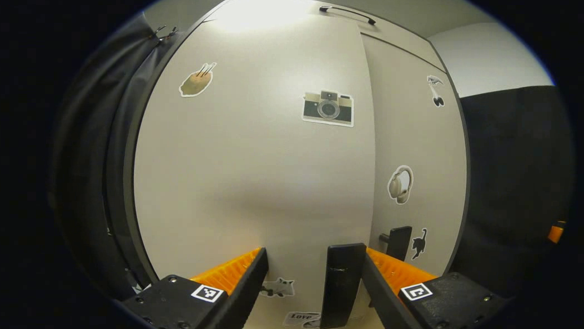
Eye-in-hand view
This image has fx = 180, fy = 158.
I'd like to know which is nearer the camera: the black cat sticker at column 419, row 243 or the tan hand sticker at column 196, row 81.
Pretty sure it's the tan hand sticker.
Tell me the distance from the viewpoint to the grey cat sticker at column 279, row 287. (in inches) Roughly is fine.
Estimated at 5 inches.
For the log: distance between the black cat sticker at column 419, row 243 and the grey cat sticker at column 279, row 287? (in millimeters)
Somewhere around 200 millimeters.
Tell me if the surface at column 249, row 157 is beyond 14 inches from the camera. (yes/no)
no
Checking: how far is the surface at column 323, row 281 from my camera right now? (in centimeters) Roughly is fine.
Looks like 13 centimeters.
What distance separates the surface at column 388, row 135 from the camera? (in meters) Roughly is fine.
I'd estimate 0.18 meters.
